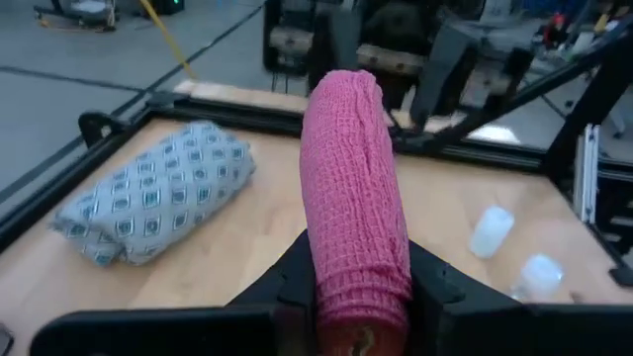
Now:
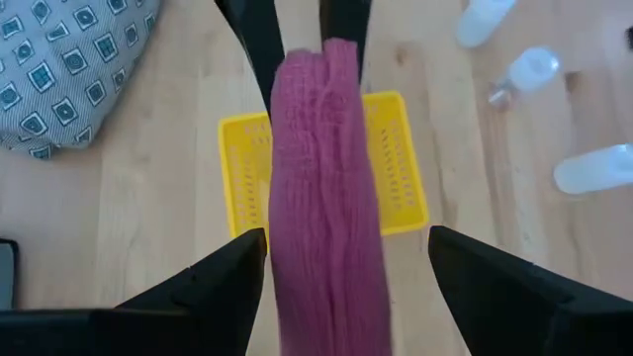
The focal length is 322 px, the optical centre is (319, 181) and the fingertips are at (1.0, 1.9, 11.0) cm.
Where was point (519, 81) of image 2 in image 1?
[532, 278]
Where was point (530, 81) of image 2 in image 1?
[542, 279]
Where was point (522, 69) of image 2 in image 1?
[533, 270]
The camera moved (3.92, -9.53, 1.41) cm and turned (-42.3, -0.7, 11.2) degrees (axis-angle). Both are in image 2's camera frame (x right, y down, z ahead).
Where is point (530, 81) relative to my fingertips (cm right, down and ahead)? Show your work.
Same point in image 1: (542, 279)
Lens distortion: small
With the camera's turn undone = (542, 279) rotated by (42.3, 0.7, -11.2) degrees = (565, -25)
Disparity in y = -25 − 81 = -106 px
Pixels from centre = -25 − 181 = -206 px
Depth = (focal length × move down − pixels from centre × move ahead) / disparity = (322 × (-9.53) − (-206) × 1.41) / (-106) = (-3068.66 − (-290.46)) / (-106) = -2778.2 / (-106) = 26.2 cm
Right of the camera ≈ 17.5 cm
Down from the camera ≈ -8.2 cm
From the fingertips = (right, down, depth) − fingertips = (17.5, -8.2, 26.2) − (1.0, 1.9, 11.0) = (16.5, -10.1, 15.2) cm
If I closed now, would that point be between the fingertips? no
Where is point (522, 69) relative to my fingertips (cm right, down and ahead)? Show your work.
Same point in image 1: (533, 270)
Lens distortion: small
With the camera's turn undone = (533, 270) rotated by (42.3, 0.7, -11.2) degrees = (557, -35)
Disparity in y = -35 − 69 = -104 px
Pixels from centre = -35 − 181 = -216 px
Depth = (focal length × move down − pixels from centre × move ahead) / disparity = (322 × (-9.53) − (-216) × 1.41) / (-104) = (-3068.66 − (-304.56)) / (-104) = -2764.1 / (-104) = 26.6 cm
Right of the camera ≈ 17.1 cm
Down from the camera ≈ -9.3 cm
From the fingertips = (right, down, depth) − fingertips = (17.1, -9.3, 26.6) − (1.0, 1.9, 11.0) = (16.1, -11.2, 15.6) cm
If I closed now, would that point be between the fingertips? no
